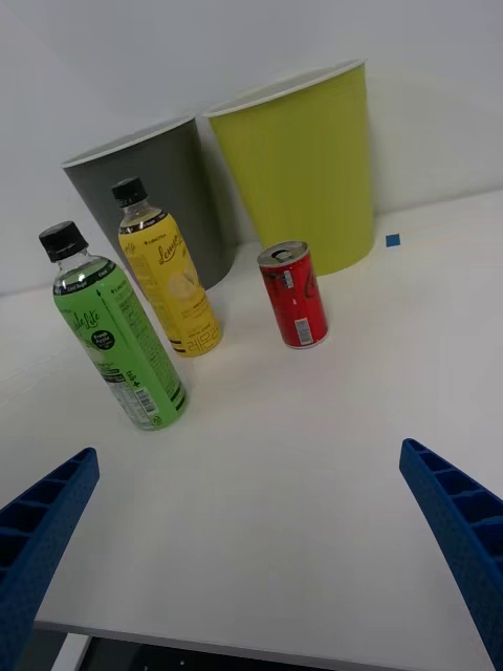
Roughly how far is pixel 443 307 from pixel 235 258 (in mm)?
375

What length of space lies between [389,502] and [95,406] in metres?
0.338

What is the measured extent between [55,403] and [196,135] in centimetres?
40.0

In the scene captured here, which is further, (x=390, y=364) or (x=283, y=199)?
(x=283, y=199)

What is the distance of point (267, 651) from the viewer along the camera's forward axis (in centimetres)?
23.2

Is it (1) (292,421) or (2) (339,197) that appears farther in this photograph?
(2) (339,197)

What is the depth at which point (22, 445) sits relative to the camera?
456 millimetres

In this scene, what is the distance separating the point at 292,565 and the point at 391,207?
57.6 centimetres

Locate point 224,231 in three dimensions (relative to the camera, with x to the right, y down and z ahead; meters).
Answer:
(-0.045, -0.188, 0.735)

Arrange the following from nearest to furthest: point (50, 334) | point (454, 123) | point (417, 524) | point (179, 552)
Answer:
point (417, 524), point (179, 552), point (454, 123), point (50, 334)

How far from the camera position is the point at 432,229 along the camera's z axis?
58.2 centimetres

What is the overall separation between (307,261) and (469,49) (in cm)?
39.7

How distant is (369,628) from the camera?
0.743 feet

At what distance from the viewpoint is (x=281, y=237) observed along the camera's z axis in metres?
0.547

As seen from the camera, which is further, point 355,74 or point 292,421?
point 355,74

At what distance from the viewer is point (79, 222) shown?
0.779m

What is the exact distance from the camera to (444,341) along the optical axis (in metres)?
0.392

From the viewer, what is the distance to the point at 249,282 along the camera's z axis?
617 mm

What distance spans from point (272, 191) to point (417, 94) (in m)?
0.266

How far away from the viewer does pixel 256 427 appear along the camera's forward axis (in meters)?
0.375

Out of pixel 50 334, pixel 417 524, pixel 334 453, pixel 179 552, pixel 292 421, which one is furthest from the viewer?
pixel 50 334

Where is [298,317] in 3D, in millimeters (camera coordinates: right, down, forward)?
(49, -20, 422)

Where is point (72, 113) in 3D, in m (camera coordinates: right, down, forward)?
(-0.289, -0.363, 0.663)
